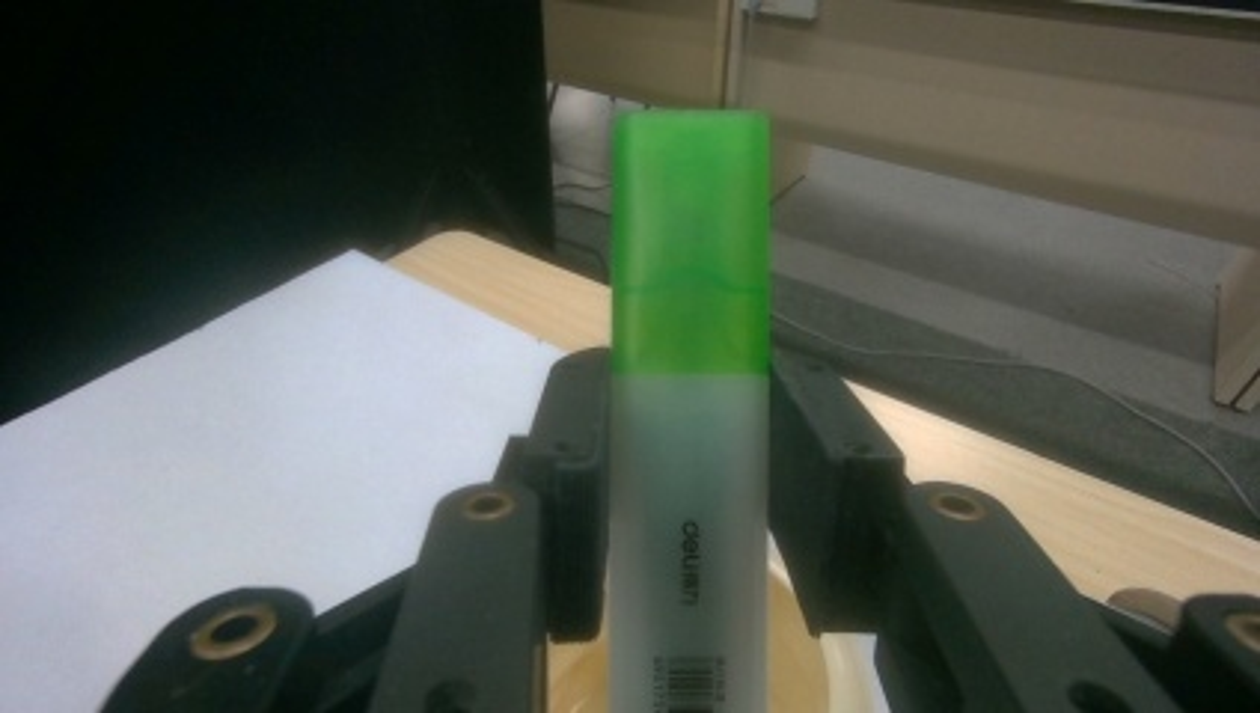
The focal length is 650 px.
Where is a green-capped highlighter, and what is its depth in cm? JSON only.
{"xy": [687, 444], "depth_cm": 7.9}
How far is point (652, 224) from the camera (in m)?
0.079
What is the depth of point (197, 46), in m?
0.827
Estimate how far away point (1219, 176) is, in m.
1.153
